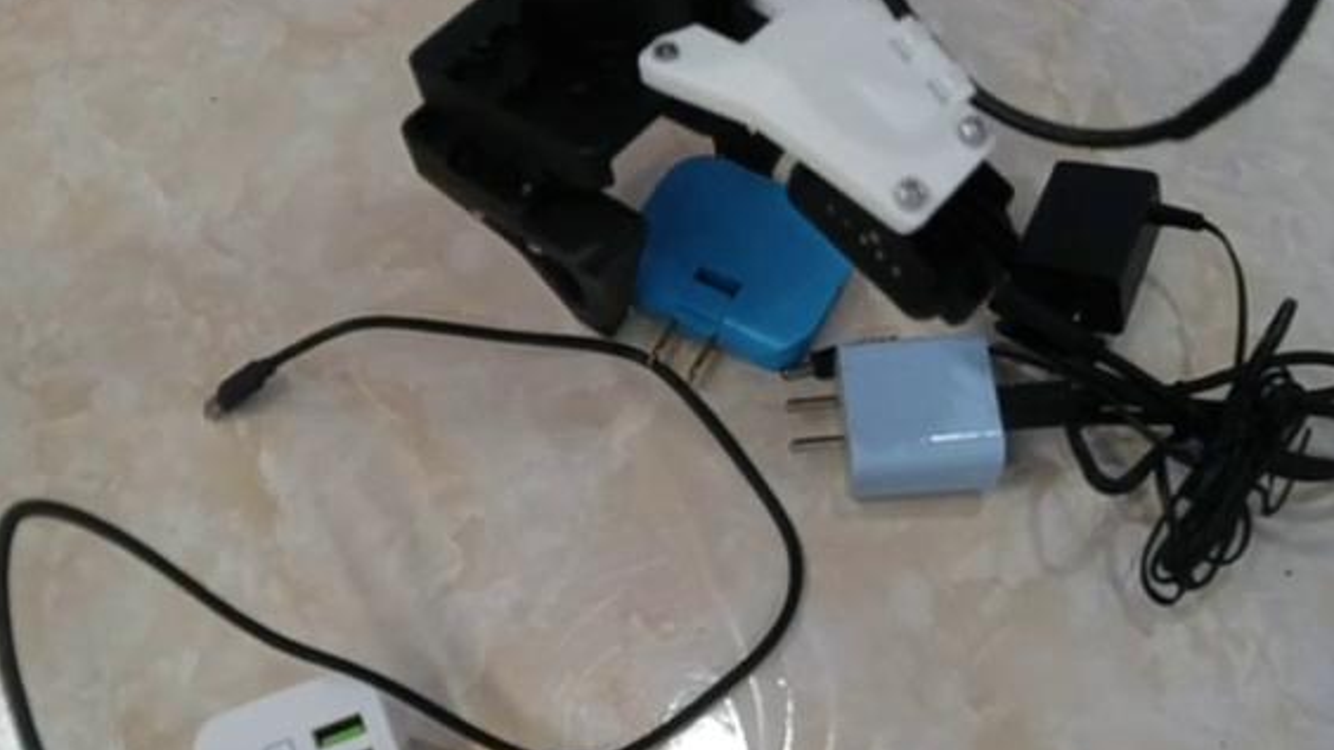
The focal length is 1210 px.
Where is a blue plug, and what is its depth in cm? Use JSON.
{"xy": [739, 268], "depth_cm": 35.4}
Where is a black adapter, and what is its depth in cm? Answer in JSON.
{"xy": [1091, 233], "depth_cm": 34.7}
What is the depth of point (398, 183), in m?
0.381
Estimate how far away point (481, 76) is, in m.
0.274
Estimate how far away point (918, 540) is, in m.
0.341
